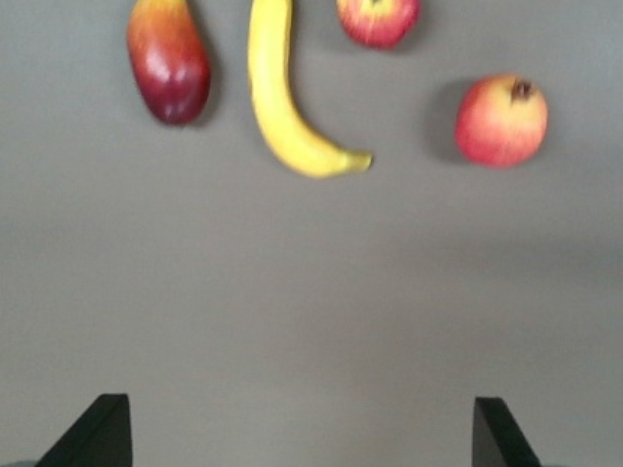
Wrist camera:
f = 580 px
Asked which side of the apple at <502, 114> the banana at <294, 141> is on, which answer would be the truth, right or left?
Left.
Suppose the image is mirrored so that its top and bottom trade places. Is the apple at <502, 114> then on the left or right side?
Right.
